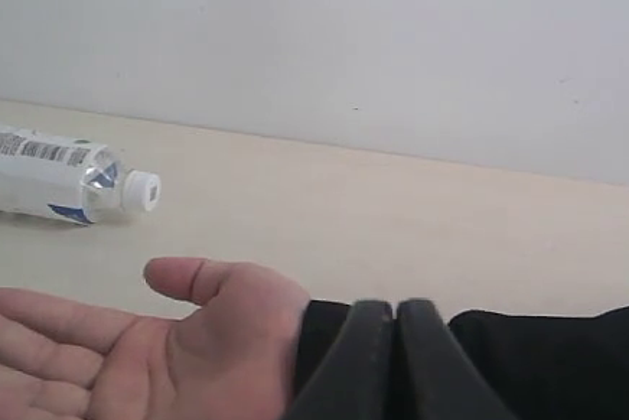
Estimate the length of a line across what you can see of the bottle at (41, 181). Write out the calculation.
Physical span: about 6.1 cm
Endpoints: (35, 216), (49, 135)
Apparent span = sqrt((49 - 35)^2 + (216 - 135)^2) = 82 px
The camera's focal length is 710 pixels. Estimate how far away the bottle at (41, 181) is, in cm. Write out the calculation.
Distance from the camera = focal length * physical span / apparent span = 710 * 6.1 / 82 = 52.8 cm
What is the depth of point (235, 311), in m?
0.259
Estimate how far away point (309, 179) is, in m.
0.650
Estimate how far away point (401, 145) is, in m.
0.719
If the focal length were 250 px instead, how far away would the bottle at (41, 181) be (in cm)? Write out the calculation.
Distance from the camera = focal length * physical span / apparent span = 250 * 6.1 / 82 = 18.6 cm
